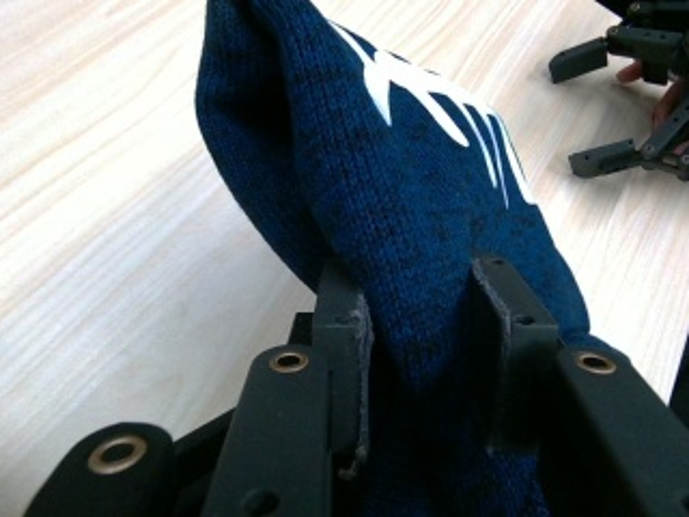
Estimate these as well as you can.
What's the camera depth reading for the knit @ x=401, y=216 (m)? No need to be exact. 0.09 metres or so.
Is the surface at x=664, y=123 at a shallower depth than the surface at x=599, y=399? No
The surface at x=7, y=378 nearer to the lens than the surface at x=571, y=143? Yes
